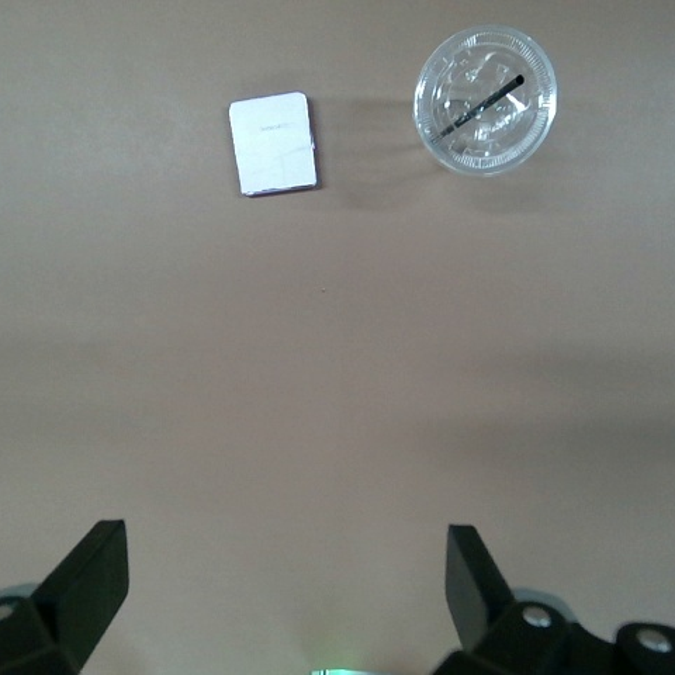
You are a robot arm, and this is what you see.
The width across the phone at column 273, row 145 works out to 7.8 cm.
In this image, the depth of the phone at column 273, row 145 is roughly 51.5 cm.
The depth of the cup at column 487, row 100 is 37.2 cm.
